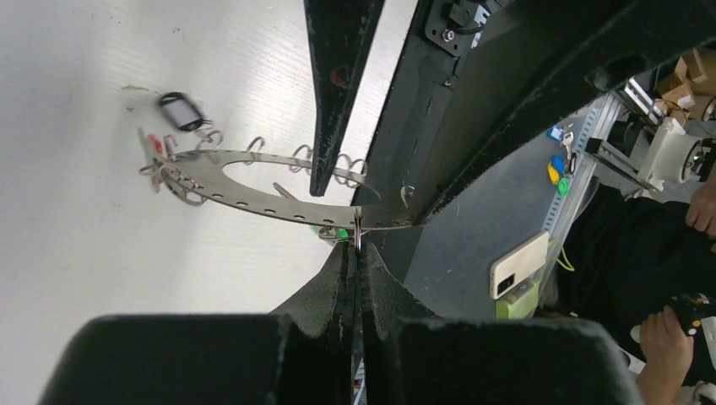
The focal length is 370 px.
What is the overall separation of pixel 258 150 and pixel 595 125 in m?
0.681

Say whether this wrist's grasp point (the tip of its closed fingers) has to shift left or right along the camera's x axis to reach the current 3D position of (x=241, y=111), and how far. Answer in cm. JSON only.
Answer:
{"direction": "left", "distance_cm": 10.9}

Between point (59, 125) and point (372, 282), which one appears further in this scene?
point (59, 125)

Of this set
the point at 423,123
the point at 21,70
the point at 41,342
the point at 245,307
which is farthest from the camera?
the point at 423,123

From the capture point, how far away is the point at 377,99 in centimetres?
41.0

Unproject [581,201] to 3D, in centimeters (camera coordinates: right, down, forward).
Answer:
(48.1, -1.0, 80.1)

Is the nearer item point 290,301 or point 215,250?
point 290,301

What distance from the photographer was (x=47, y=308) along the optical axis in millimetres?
294

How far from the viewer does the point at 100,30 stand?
0.852 feet

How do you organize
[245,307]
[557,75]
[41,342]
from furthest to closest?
[245,307], [41,342], [557,75]

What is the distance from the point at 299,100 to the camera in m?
0.359

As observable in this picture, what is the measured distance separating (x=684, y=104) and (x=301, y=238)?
3806 millimetres

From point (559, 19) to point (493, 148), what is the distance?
0.034 meters

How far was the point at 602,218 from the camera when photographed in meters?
0.934

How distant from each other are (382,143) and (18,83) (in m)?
0.319

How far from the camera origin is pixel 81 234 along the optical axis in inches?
11.45

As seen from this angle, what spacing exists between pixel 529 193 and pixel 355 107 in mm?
412

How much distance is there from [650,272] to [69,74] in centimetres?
110.1

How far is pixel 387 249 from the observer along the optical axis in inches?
19.33

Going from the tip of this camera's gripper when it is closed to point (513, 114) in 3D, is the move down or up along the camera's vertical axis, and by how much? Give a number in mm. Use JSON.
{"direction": "up", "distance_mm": 41}

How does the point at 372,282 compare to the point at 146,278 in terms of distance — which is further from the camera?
the point at 146,278

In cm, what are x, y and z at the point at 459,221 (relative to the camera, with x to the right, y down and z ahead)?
(14.9, 2.4, 56.4)

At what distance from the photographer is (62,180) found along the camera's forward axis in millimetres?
274

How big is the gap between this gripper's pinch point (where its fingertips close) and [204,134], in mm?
234

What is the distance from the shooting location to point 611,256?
3.008 ft

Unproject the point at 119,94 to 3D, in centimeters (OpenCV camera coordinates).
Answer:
(-18.6, -8.5, 27.8)

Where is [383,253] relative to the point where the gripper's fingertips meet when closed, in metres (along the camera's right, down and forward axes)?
(0.029, 0.045, 0.340)
